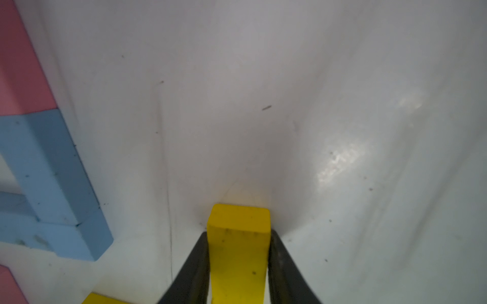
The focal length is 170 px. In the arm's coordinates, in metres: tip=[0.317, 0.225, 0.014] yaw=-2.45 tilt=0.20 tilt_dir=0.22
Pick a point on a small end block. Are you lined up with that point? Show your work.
Small end block: pixel (239, 223)
Where the gripper would land: (238, 243)
Gap right in the picture ≈ 0.000 m
Gap up in the picture ≈ 0.019 m
Picture right, in the arm's axes = (cos(yaw), sin(yaw)) = (cos(-2.45), sin(-2.45)) = (-0.770, -0.638)
Picture up, in the arm's axes = (-sin(yaw), cos(yaw)) = (0.638, -0.770)
Move = gap right × picture right + gap up × picture up = 0.000 × (-0.770, -0.638) + 0.019 × (0.638, -0.770) = (0.012, -0.015) m
Target = tip + move = (0.317, 0.225) + (0.012, -0.015) = (0.329, 0.210) m
Length of the move = √(0.012² + (-0.015)²) = 0.019 m
Lined up (within 0.02 m)? 0.019 < 0.02, so yes
